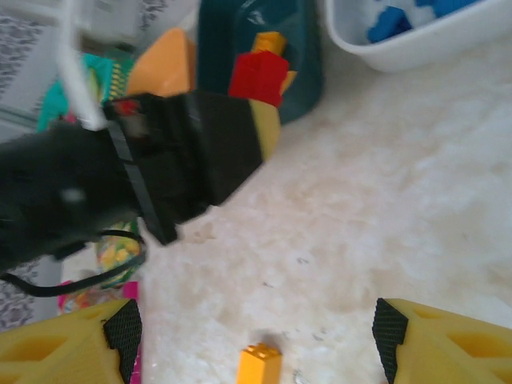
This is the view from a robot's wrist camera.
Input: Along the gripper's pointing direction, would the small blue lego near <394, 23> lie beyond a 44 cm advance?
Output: No
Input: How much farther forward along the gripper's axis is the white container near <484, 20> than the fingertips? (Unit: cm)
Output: 18.9 cm
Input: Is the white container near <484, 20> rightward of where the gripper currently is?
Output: Yes
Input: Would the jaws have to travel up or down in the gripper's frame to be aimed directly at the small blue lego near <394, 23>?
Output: Up
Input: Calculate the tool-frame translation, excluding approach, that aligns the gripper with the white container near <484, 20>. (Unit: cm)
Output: 16.5 cm to the right / 8.8 cm up
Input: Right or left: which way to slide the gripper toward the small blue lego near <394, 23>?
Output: Right
